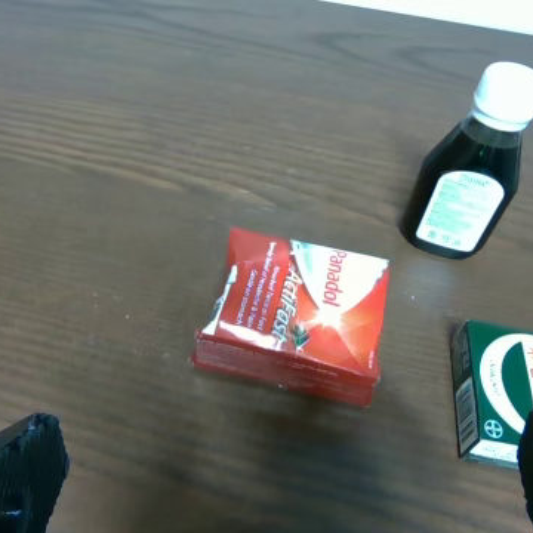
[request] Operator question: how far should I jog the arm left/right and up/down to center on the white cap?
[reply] Shift 11.0 centimeters right and 4.9 centimeters up.
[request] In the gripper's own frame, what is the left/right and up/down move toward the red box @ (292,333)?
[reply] To center the red box @ (292,333) on the tool axis, the gripper moves 0.6 centimeters right and 5.0 centimeters down.
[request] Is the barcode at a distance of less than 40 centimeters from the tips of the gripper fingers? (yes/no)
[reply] Yes.
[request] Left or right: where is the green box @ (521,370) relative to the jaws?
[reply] Pretty sure it's right.
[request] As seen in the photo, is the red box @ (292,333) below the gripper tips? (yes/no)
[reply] No.
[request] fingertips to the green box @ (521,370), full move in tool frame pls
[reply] Move the gripper 11.2 centimeters right, 6.8 centimeters down and 10.7 centimeters forward.
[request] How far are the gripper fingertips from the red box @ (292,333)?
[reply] I'd put it at 12.2 centimeters.
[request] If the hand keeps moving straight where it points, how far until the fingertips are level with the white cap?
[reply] The white cap: 17.0 centimeters.
